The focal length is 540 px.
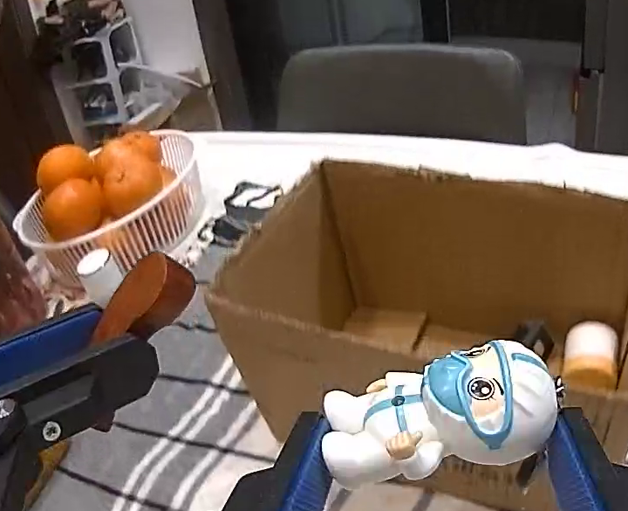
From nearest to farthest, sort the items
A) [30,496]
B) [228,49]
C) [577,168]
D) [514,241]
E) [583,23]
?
[514,241]
[30,496]
[577,168]
[228,49]
[583,23]

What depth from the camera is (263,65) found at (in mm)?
1880

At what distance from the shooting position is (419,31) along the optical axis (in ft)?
5.079

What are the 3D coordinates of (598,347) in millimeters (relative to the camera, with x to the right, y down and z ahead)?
(188, 61, 318)

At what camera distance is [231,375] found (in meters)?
0.447

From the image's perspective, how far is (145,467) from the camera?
1.276 feet

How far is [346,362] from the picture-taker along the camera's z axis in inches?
10.14

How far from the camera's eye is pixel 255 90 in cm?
196.5

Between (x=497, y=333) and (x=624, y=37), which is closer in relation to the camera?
(x=497, y=333)

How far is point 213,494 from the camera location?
35.8 centimetres

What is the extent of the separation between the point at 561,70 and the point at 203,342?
2.858 m

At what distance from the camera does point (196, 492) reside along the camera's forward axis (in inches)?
14.27

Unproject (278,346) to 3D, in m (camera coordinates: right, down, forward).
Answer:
(-0.019, 0.047, 0.280)

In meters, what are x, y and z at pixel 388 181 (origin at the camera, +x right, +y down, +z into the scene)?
(0.050, -0.050, 0.361)

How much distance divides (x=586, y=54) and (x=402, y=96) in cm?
110.9

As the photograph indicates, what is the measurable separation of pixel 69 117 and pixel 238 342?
6.613 ft

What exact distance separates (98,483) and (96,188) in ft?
1.050

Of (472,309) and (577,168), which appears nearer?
(472,309)

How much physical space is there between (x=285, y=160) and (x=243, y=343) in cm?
47.2

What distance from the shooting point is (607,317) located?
0.333 metres

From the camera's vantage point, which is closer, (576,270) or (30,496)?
(576,270)

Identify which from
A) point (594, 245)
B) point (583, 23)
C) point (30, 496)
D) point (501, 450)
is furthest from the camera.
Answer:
point (583, 23)

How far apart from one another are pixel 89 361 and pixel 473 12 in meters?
3.479
